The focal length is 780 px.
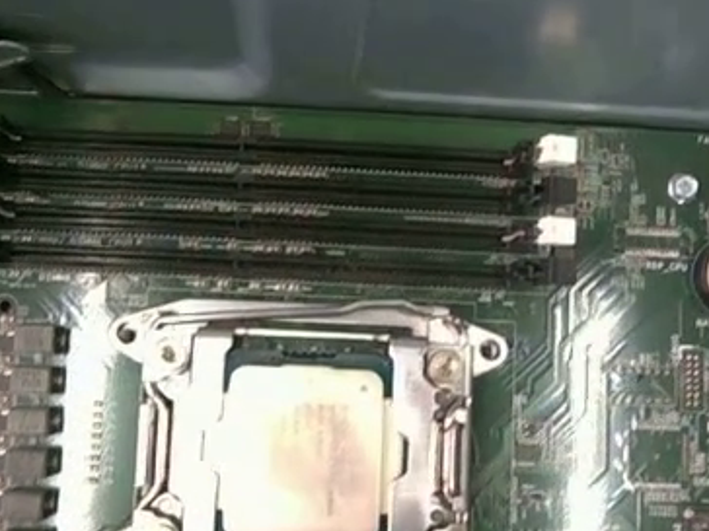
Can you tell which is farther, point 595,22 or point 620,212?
point 620,212

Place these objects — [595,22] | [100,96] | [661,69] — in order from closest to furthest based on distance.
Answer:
[595,22] < [661,69] < [100,96]

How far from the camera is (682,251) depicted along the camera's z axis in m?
0.210

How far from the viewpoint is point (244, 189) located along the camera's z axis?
0.657ft

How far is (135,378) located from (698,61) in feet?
0.506

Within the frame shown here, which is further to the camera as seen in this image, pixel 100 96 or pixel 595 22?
pixel 100 96

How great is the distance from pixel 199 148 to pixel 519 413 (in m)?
0.107

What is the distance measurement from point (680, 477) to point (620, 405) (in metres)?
0.024

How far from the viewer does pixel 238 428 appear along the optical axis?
187 mm

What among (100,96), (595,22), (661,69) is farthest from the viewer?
(100,96)

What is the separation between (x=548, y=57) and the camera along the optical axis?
0.595 feet

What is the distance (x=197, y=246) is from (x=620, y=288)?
112mm

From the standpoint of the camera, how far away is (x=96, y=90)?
20.6cm

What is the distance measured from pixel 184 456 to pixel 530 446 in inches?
3.48

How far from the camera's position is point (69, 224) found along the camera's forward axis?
19.7cm

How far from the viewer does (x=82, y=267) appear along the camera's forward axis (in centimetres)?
19.6

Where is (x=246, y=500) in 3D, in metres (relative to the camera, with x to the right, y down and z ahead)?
(-0.026, 0.058, 0.185)

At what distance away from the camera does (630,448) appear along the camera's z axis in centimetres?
20.1

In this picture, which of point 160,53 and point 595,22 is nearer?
point 595,22

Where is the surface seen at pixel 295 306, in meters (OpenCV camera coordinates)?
(-0.015, 0.011, 0.198)

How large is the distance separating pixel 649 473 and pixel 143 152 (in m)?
0.156

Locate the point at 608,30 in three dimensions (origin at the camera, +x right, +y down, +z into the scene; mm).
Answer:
(53, -49, 167)

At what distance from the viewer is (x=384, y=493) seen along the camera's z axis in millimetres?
188
